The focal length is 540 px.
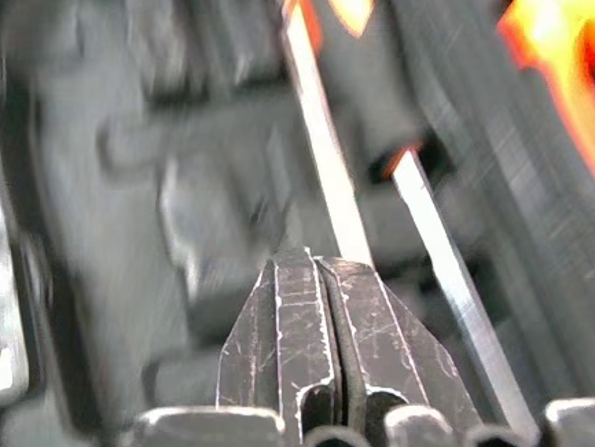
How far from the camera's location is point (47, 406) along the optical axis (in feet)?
0.41

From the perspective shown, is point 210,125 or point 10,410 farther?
point 210,125

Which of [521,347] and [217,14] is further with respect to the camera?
[217,14]

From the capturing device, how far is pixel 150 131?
0.17 meters

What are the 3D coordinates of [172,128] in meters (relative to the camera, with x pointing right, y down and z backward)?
(-0.039, -0.030, -0.170)

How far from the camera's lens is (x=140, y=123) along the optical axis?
0.17 m

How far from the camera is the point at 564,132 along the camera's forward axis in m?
0.15

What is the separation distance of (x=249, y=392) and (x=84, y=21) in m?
0.16

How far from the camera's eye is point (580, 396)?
135 mm

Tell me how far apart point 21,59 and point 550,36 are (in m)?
0.17

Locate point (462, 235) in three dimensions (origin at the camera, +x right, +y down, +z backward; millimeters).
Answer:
(46, 4, -154)

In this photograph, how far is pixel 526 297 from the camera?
0.14 m

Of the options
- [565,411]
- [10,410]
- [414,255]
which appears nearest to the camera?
[565,411]

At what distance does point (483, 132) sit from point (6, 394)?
140mm

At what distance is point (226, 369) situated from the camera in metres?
0.07

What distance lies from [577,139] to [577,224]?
2.6cm

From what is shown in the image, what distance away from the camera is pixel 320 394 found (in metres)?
0.06
